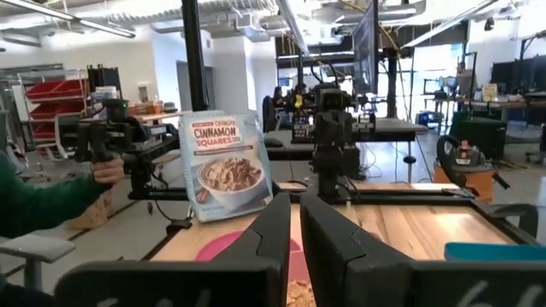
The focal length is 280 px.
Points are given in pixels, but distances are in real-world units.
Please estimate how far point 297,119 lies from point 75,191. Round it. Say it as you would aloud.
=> Fifty-seven centimetres
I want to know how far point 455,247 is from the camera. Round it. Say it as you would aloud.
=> Forty-three centimetres
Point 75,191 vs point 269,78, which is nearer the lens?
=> Point 75,191
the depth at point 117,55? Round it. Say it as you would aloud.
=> Four hundred sixty-five centimetres
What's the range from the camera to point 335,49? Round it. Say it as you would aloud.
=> Five hundred twenty-five centimetres
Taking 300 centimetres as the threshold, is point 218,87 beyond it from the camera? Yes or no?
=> Yes
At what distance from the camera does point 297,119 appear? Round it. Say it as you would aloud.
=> Sixty-five centimetres
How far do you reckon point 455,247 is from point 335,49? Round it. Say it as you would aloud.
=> Five hundred thirty-six centimetres
